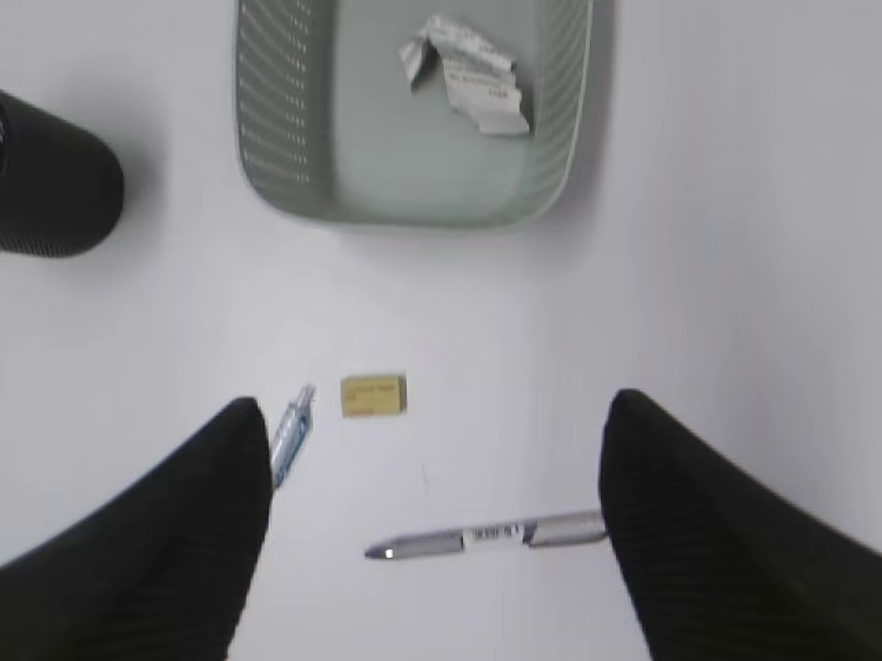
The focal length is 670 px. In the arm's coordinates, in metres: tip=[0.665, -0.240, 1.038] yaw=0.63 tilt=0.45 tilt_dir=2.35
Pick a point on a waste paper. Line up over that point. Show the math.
Waste paper: pixel (466, 75)
Spot straight below the gripper: (461, 357)
Gap right in the picture ≈ 0.005 m
Gap up in the picture ≈ 0.157 m
Picture right, in the arm's axes = (cos(yaw), sin(yaw)) = (cos(0.63), sin(0.63)) = (0.808, 0.589)
Picture up, in the arm's axes = (-sin(yaw), cos(yaw)) = (-0.589, 0.808)
Move = gap right * picture right + gap up * picture up = 0.005 * (0.808, 0.589) + 0.157 * (-0.589, 0.808) = (-0.088, 0.130) m
Goal = tip + move = (0.665, -0.240) + (-0.088, 0.130) = (0.577, -0.110) m
Distance to move = sqrt((-0.088)^2 + 0.130^2) = 0.157 m
Already lined up (within 0.02 m)? 0.157 >= 0.02, so no
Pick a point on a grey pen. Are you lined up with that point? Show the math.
Grey pen: pixel (483, 537)
Spot straight below the gripper: (461, 357)
Gap right in the picture ≈ 0.012 m
Gap up in the picture ≈ -0.099 m
Picture right, in the arm's axes = (cos(yaw), sin(yaw)) = (cos(0.63), sin(0.63)) = (0.808, 0.589)
Picture up, in the arm's axes = (-sin(yaw), cos(yaw)) = (-0.589, 0.808)
Move = gap right * picture right + gap up * picture up = 0.012 * (0.808, 0.589) + (-0.099) * (-0.589, 0.808) = (0.068, -0.073) m
Goal = tip + move = (0.665, -0.240) + (0.068, -0.073) = (0.733, -0.313) m
Distance to move = sqrt(0.068^2 + (-0.073)^2) = 0.100 m
Lined up (within 0.02 m)? 0.100 >= 0.02, so no
